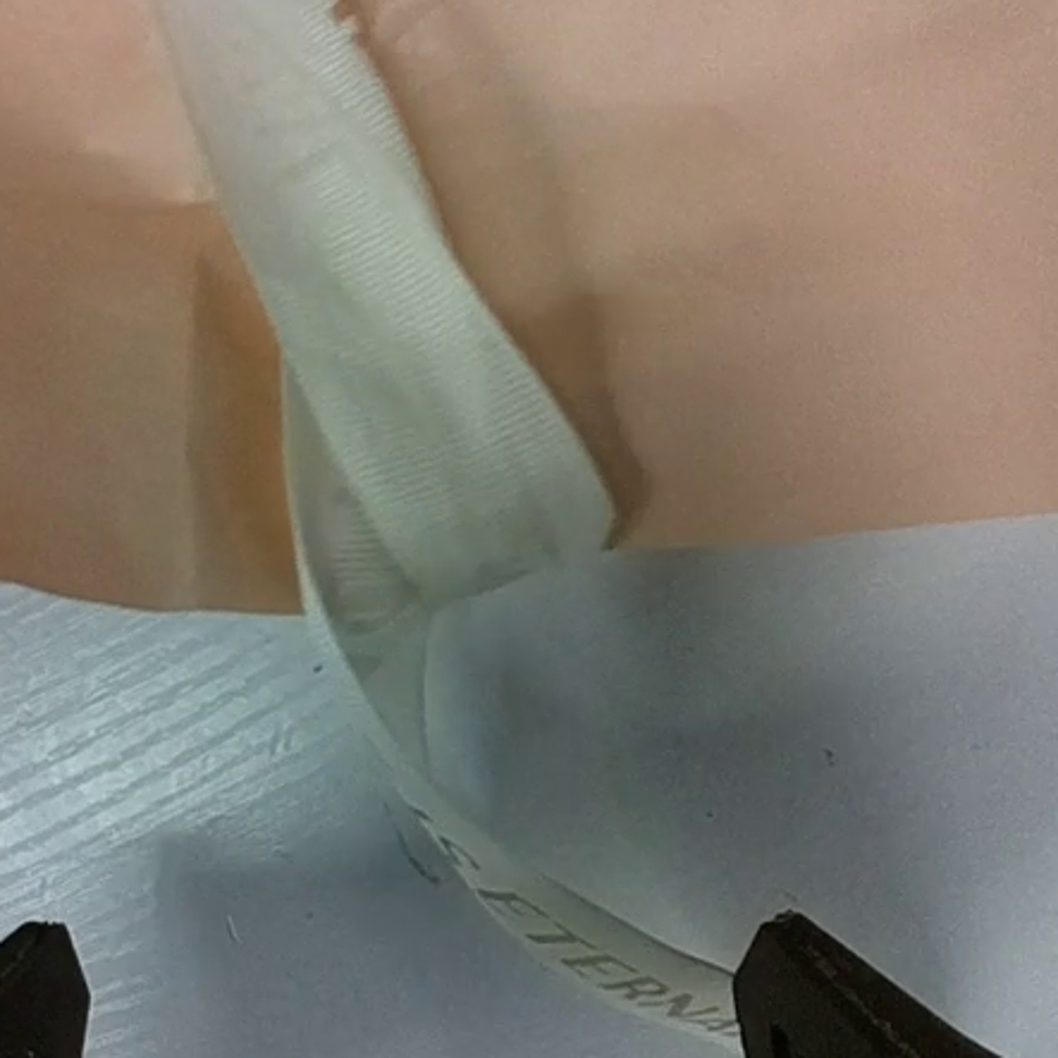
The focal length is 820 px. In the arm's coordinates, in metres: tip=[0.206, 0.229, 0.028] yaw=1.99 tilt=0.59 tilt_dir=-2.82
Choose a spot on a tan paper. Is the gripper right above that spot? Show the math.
Tan paper: at (834, 251)
Where the gripper would land: (410, 901)
Error right in the image ≈ 0.082 m
Error up in the image ≈ 0.116 m
Image right, in the arm's axes = (cos(yaw), sin(yaw)) = (cos(1.99), sin(1.99)) = (-0.407, 0.913)
Image up, in the arm's axes = (-sin(yaw), cos(yaw)) = (-0.913, -0.407)
Move = error right * image right + error up * image up = 0.082 * (-0.407, 0.913) + 0.116 * (-0.913, -0.407) = (-0.139, 0.028) m
New position = tip + move = (0.206, 0.229) + (-0.139, 0.028) = (0.067, 0.257) m
Length of the move = sqrt((-0.139)^2 + 0.028^2) = 0.142 m
Lined up (within 0.02 m)? 0.142 >= 0.02, so no
